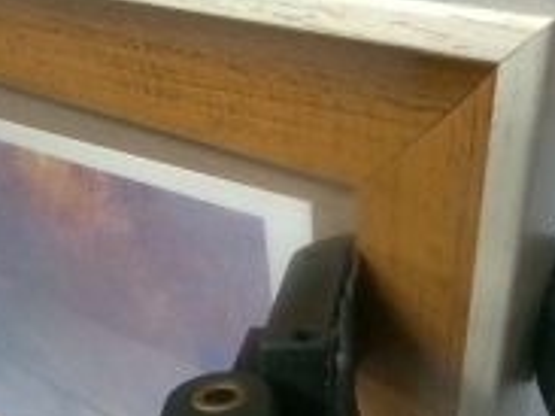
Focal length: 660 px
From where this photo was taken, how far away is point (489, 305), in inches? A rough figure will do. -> 3
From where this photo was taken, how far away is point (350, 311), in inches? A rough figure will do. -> 3
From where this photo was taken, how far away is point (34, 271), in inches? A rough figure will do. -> 8
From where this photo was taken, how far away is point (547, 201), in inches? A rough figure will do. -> 3
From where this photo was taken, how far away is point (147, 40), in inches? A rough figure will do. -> 4
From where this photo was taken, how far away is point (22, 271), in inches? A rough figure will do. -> 8
